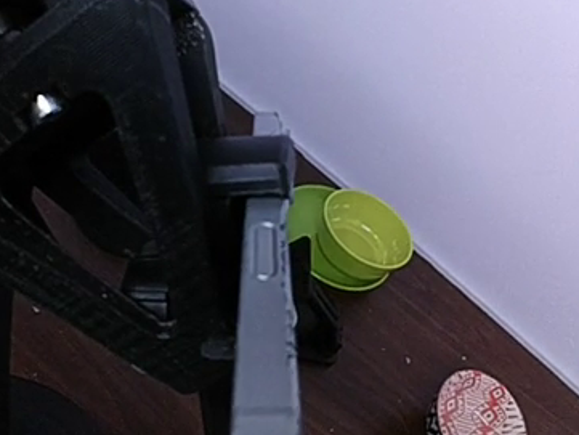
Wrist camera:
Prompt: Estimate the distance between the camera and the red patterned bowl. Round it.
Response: Approximately 21 inches

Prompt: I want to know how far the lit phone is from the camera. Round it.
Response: I don't see the lit phone anywhere in the frame.

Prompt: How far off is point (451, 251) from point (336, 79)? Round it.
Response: Approximately 11 inches

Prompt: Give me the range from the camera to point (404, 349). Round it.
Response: Approximately 23 inches

